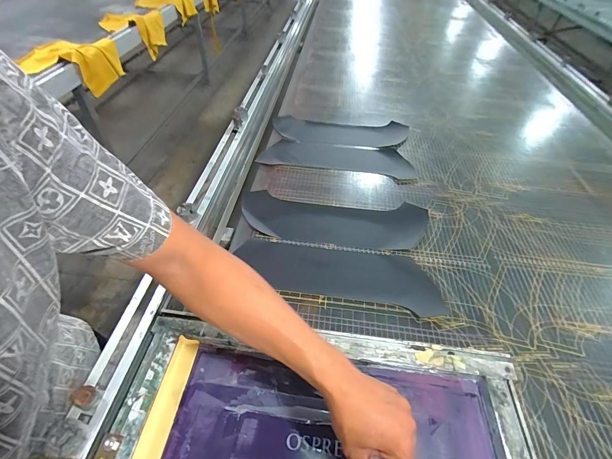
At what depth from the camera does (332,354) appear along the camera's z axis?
333 mm

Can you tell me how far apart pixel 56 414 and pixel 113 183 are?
0.374 m

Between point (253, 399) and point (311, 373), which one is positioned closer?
point (311, 373)

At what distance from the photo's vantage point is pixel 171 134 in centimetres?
197.6

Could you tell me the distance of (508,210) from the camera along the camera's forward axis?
2.425ft

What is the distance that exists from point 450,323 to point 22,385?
0.564 metres

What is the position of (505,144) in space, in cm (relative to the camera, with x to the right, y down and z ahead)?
(64.6, -27.4, 97.9)

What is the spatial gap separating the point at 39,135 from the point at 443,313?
0.588 metres

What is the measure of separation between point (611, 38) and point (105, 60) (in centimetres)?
283.4

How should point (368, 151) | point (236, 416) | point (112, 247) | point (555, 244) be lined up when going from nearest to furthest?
point (112, 247)
point (236, 416)
point (555, 244)
point (368, 151)

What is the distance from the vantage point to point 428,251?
64.9cm

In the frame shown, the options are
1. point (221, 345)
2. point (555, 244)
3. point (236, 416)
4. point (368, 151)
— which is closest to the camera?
point (236, 416)

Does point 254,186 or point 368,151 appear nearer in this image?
point 254,186

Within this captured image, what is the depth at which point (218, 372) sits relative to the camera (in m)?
0.469

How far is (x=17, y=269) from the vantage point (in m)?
0.202

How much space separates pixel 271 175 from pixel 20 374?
25.35 inches

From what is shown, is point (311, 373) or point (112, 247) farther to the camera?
point (311, 373)

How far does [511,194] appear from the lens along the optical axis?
2.604 ft

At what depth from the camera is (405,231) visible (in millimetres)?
671

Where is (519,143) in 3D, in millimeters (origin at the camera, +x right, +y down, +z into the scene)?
(701, -283, 993)

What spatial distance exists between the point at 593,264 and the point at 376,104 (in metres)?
0.806

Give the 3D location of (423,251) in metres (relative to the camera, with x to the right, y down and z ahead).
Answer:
(0.251, 0.047, 0.647)

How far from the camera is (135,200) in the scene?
25.7cm
